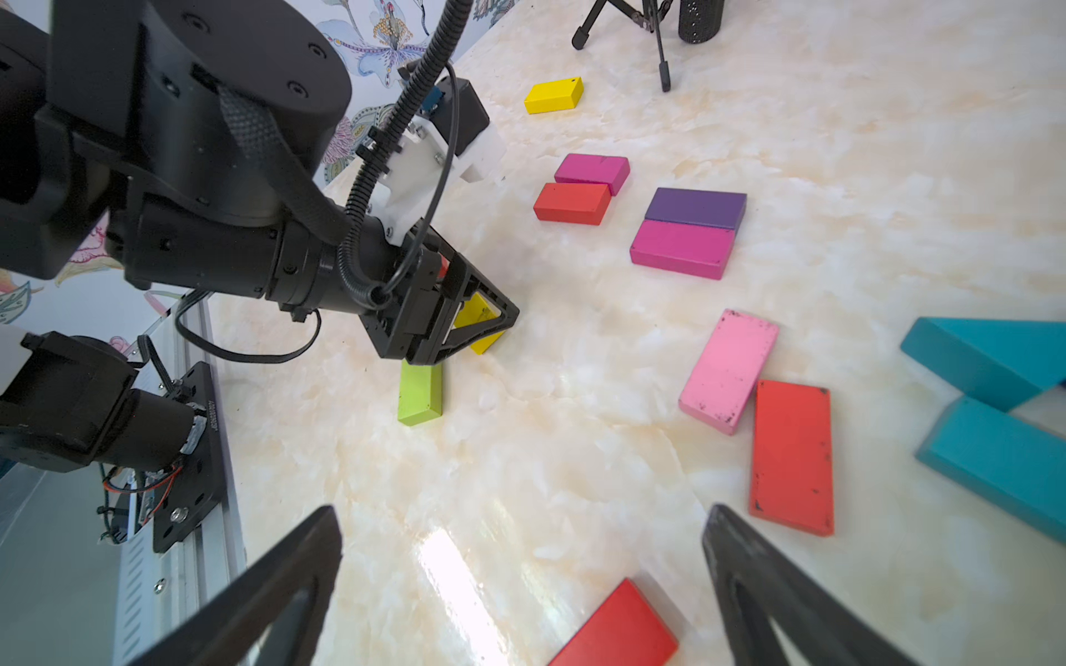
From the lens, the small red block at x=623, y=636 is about 16 centimetres away.
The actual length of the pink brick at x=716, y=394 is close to 6 centimetres.
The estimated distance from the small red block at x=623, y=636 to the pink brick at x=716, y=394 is 12 centimetres.
